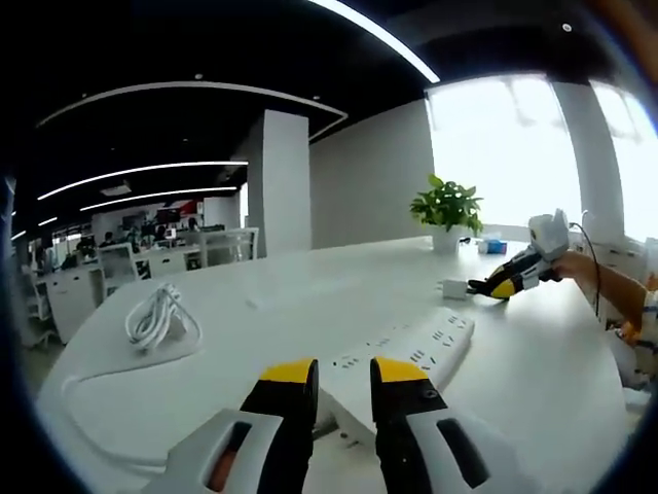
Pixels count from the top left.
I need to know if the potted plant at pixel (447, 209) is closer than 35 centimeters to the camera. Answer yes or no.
no
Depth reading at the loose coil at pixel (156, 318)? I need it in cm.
Looks like 22.4 centimeters.
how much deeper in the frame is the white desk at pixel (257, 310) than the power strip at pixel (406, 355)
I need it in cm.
It's 19.1 centimeters farther away.
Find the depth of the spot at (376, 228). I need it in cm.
That's 296.3 centimeters.
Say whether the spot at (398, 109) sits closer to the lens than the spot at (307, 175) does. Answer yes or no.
yes
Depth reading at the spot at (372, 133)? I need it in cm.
Maybe 271.1 centimeters.
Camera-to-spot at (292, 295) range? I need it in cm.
It's roughly 44.5 centimeters from the lens.
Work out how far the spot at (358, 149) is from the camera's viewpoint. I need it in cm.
Around 294.9 centimeters.
